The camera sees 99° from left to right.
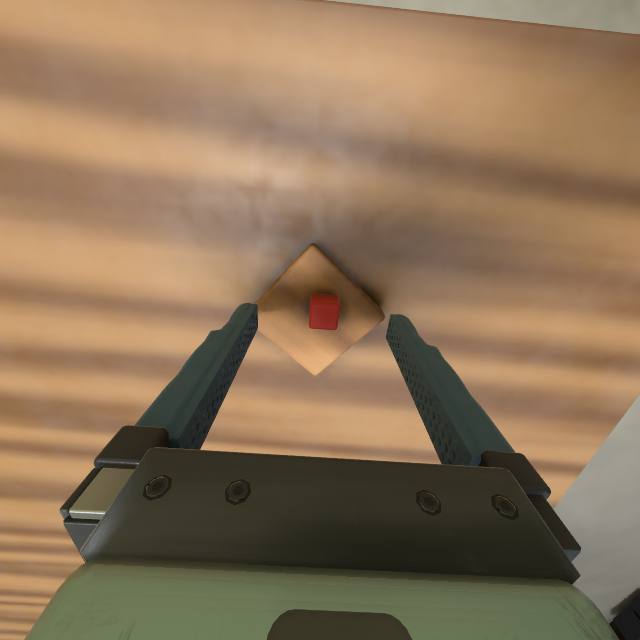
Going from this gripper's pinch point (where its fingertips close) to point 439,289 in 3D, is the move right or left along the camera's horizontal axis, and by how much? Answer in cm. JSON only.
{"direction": "right", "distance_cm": 8.6}

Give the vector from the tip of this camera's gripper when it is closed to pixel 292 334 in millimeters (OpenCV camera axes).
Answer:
(-23, 10, 32)

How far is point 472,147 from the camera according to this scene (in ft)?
0.527

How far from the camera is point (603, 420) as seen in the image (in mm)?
253

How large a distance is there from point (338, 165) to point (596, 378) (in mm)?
278

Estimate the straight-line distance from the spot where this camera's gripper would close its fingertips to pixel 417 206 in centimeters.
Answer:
9.7

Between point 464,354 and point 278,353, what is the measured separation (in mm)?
154

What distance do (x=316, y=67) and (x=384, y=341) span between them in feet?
0.586

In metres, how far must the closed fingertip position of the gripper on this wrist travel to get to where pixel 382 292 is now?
0.059

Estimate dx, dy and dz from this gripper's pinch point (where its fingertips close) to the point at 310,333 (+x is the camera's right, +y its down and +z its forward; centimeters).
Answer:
(-0.9, 0.9, 3.1)

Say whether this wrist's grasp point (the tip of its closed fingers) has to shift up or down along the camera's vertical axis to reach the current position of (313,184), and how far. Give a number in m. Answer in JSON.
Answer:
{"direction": "up", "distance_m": 0.086}

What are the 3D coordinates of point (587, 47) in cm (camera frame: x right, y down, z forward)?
(14.0, -14.3, 14.1)

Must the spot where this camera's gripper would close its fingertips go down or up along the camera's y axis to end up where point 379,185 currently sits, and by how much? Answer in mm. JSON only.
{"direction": "up", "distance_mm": 85}

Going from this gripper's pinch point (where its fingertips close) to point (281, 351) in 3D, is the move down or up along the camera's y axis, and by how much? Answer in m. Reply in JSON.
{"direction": "down", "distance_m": 0.025}

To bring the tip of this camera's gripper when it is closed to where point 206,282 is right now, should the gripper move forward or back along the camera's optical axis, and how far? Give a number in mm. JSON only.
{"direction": "forward", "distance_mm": 29}

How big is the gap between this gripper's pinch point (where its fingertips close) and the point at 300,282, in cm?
3.4

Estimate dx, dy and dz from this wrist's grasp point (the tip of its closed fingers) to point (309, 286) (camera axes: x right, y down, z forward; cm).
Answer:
(-0.9, -2.4, 1.6)

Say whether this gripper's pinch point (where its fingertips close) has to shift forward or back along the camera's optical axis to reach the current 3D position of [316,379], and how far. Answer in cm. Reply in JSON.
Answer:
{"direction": "forward", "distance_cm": 6.7}

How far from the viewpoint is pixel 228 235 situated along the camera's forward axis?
0.601 ft

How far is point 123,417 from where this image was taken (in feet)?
0.838
